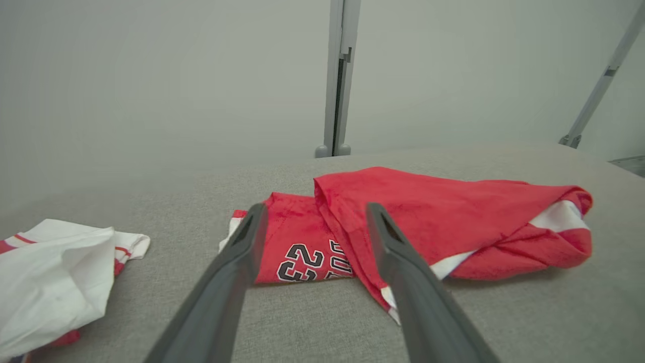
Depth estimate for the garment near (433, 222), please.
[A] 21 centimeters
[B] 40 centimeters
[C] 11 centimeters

A

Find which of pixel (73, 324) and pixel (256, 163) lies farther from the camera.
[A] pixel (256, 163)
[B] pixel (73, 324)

A

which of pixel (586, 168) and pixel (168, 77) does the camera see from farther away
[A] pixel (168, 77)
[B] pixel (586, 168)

A

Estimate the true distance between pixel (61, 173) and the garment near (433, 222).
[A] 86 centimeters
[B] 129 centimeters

A

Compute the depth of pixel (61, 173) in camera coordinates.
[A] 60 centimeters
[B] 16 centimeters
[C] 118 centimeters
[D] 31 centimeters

A

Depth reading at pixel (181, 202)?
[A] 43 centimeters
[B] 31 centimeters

B

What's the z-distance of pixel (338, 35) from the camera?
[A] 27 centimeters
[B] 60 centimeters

B

